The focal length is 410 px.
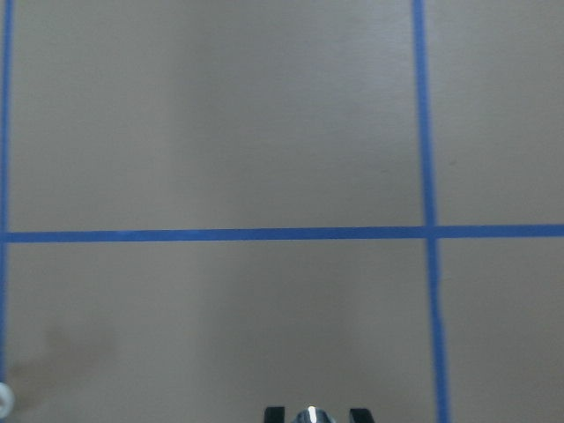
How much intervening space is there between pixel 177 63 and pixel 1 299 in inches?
11.00

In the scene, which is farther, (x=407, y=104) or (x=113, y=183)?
(x=113, y=183)

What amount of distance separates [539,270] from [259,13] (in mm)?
324

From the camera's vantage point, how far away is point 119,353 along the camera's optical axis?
1.194ft

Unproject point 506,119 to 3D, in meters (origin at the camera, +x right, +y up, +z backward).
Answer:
(0.184, 0.075, -0.334)

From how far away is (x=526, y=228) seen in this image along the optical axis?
0.324m

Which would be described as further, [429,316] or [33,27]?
[33,27]

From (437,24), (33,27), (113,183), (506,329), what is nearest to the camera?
(506,329)

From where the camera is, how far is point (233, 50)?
37.4 centimetres

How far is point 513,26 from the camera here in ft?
1.115

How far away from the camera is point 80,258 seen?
0.378 meters

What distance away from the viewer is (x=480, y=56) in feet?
1.121

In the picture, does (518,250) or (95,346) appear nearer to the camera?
(518,250)

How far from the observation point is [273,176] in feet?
1.175

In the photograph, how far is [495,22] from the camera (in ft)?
1.123

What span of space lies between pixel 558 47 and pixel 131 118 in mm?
376

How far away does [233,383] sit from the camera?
347 mm

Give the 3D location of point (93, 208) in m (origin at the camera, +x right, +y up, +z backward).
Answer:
(-0.176, 0.001, -0.380)

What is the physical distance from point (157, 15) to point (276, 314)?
30.2 cm

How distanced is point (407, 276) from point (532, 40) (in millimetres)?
222

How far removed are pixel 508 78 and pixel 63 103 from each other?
0.406 metres

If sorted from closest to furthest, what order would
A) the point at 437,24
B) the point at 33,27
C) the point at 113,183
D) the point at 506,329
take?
the point at 506,329 < the point at 437,24 < the point at 113,183 < the point at 33,27

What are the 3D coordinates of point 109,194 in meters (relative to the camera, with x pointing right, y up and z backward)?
(-0.161, 0.015, -0.379)
